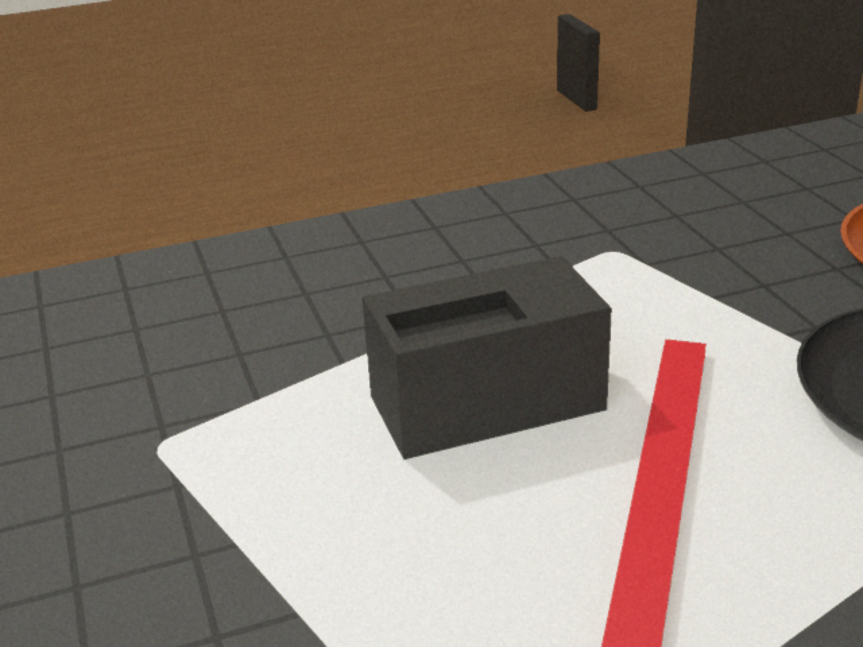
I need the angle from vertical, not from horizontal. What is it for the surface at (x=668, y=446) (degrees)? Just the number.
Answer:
90
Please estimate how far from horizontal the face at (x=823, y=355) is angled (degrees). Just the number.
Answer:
23
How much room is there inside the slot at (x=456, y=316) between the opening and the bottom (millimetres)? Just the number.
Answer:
11
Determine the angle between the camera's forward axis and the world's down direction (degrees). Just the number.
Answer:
58
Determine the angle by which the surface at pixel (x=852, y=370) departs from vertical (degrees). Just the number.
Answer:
90
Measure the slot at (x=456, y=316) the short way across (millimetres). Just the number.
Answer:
32
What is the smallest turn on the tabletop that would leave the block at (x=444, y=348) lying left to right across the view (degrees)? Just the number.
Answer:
19
